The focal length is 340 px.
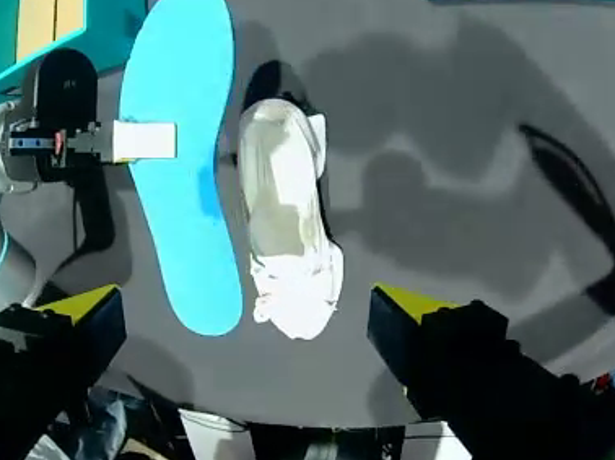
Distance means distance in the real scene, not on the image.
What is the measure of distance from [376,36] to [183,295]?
0.358 meters

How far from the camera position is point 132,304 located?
1.716 feet

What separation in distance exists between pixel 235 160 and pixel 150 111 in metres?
0.239

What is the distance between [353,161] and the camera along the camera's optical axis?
41.1 centimetres

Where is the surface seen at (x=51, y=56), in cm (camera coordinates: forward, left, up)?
(18.8, 19.8, 13.0)

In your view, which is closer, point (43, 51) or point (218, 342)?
point (43, 51)

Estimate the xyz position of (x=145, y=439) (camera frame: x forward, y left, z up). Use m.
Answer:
(1.321, 0.705, -1.066)

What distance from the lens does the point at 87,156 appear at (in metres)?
0.210

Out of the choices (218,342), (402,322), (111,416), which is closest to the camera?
(402,322)

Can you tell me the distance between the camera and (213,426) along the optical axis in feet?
2.767

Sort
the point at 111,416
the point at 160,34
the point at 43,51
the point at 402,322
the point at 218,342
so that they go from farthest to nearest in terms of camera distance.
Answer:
the point at 111,416
the point at 218,342
the point at 43,51
the point at 160,34
the point at 402,322

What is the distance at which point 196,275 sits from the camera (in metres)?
0.227

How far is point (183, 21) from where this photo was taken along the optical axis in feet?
0.622

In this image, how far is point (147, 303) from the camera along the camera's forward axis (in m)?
0.516

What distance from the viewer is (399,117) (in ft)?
1.277

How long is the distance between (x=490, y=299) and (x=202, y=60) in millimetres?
443

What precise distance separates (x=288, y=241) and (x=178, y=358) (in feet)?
1.157

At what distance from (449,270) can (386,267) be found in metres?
0.085

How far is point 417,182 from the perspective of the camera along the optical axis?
403 millimetres

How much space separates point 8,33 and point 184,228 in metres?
0.683

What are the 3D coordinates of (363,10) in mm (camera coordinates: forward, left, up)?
(362, -80, 265)

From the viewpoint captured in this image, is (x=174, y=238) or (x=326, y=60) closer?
(x=174, y=238)

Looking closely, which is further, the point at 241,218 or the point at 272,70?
the point at 241,218
